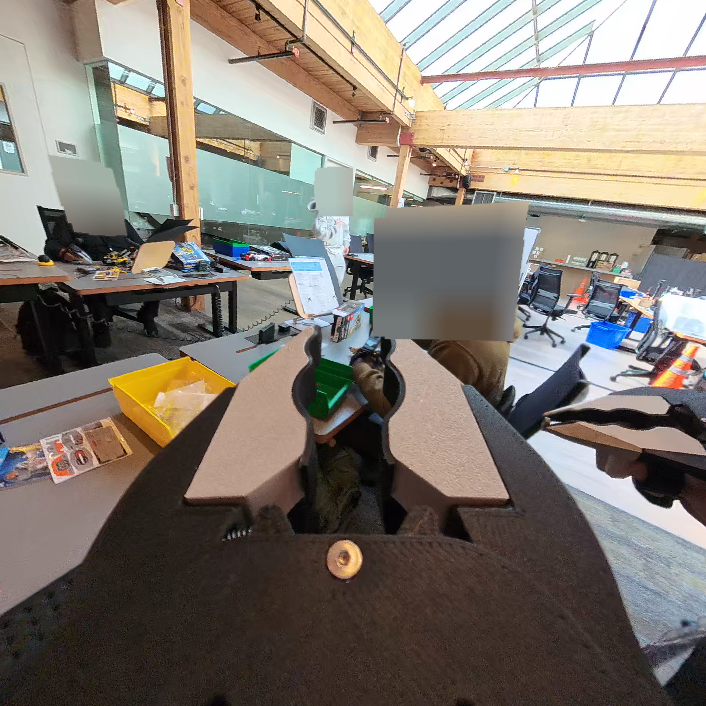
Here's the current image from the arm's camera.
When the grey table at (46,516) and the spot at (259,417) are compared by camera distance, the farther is the grey table at (46,516).
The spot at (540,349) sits 4.25 m from the camera.
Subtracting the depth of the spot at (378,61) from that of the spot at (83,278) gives -2.71 m.
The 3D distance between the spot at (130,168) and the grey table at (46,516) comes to 4.63 m.
